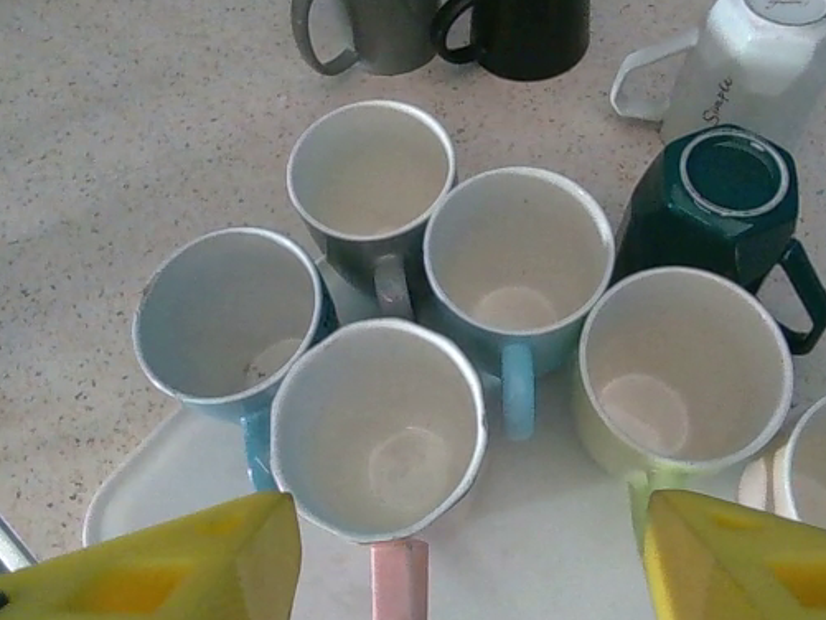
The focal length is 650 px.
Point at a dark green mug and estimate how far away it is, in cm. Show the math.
Position in the image: (713, 206)
Opposite edges: (637, 187), (808, 257)
Size in the image = sqrt((808 - 637)**2 + (257 - 187)**2) = 185 px
Actual size ~ 8.4 cm
Distance = focal length * actual size / size in the image = 650 * 8.4 / 185 = 29.5 cm
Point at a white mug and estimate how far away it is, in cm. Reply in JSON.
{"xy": [760, 63], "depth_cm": 33.0}
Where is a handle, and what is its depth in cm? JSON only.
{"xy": [398, 561], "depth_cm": 23.0}
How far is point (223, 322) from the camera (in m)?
0.32
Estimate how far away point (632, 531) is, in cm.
32.1
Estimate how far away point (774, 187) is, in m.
0.28
